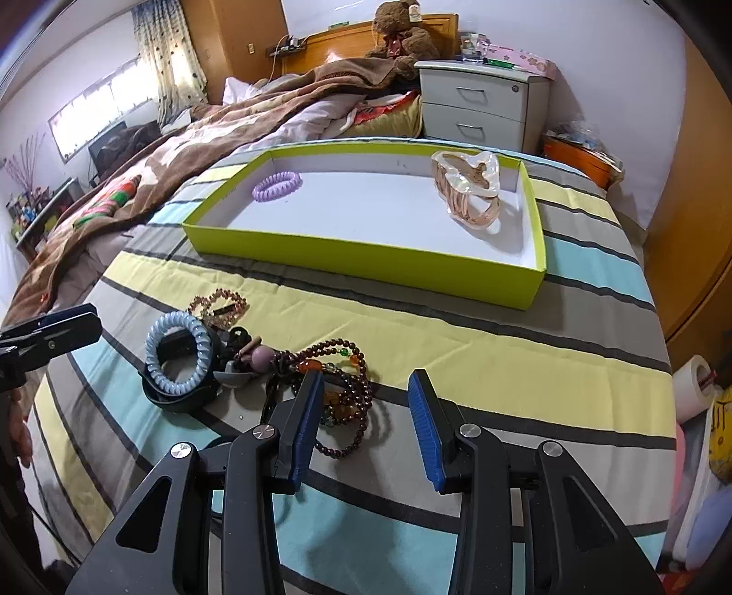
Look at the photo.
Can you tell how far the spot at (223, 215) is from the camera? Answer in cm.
25.0 cm
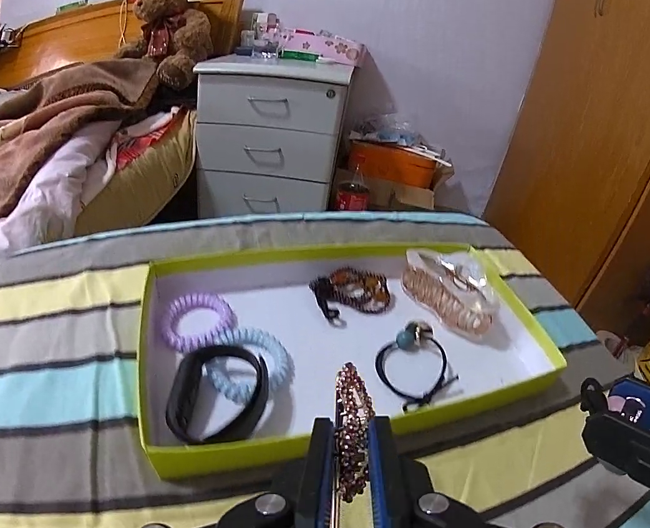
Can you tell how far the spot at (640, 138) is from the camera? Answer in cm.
54.9 cm
